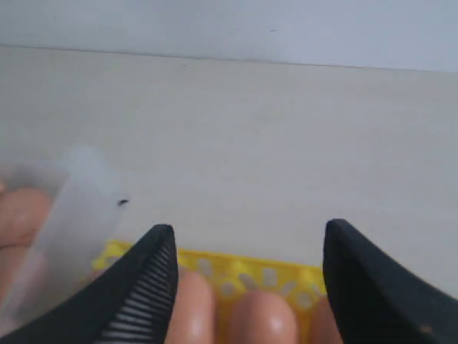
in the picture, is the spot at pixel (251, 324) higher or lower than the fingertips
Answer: lower
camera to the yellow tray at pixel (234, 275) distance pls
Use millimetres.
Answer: approximately 265 millimeters
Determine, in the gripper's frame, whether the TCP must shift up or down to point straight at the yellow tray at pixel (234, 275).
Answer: down
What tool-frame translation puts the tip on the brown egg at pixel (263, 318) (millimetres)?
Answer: 9 millimeters to the right, 84 millimeters down and 57 millimeters forward
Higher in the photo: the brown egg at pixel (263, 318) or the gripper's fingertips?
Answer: the gripper's fingertips
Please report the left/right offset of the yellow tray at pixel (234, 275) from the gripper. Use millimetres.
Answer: 7 millimeters to the left
